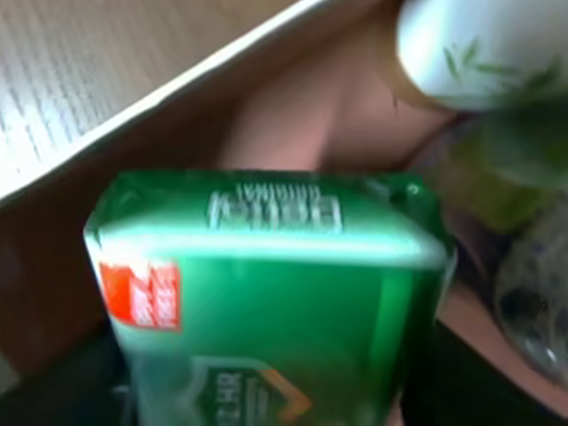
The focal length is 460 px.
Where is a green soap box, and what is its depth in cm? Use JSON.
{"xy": [264, 287], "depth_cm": 6.2}
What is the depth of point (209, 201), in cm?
6.6
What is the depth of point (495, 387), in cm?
6.2
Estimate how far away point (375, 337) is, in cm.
6.5
